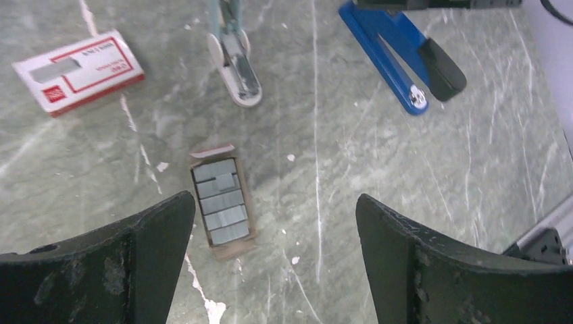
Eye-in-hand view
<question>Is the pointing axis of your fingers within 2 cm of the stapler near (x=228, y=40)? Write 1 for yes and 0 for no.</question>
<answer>0</answer>
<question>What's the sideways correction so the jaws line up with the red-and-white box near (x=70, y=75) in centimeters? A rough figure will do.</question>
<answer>left 14 cm</answer>
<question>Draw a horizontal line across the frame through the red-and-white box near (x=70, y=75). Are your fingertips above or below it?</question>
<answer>below</answer>
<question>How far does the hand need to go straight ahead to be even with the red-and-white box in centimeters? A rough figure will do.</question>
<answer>9 cm</answer>
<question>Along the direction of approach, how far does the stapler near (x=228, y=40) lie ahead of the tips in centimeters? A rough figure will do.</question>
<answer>15 cm</answer>
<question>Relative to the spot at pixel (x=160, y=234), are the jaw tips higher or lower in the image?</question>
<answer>higher</answer>
